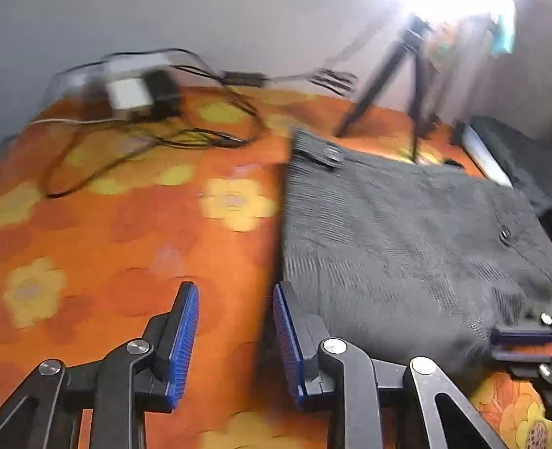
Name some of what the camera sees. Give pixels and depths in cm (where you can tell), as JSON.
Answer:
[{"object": "orange flowered bedspread", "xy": [106, 259], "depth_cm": 21.0}, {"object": "black tripod", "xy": [417, 86], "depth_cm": 32.5}, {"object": "dark garment", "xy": [533, 177]}, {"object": "pants", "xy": [402, 240], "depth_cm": 25.6}, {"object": "white power strip", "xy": [129, 92], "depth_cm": 31.7}]

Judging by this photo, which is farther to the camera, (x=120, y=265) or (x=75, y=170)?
(x=75, y=170)

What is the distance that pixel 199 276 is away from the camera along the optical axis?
0.713 feet

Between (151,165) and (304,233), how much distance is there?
0.174 m

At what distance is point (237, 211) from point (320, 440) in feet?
0.658

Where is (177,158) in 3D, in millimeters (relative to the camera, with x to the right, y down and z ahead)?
(-104, -71, 303)

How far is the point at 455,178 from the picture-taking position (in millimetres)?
325

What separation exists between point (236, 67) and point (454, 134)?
0.403 metres

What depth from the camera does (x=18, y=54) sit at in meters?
0.288

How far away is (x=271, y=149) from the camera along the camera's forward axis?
0.340m

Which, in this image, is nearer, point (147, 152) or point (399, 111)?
point (147, 152)

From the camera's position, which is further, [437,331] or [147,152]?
[147,152]

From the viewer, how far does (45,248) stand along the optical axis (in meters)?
0.201

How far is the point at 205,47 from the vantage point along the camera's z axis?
371 mm

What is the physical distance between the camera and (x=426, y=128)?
44.1 centimetres

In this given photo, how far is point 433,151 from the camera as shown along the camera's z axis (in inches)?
17.24

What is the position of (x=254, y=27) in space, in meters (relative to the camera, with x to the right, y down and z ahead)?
(-0.022, -0.281, 0.361)

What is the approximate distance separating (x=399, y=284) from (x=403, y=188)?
141 mm
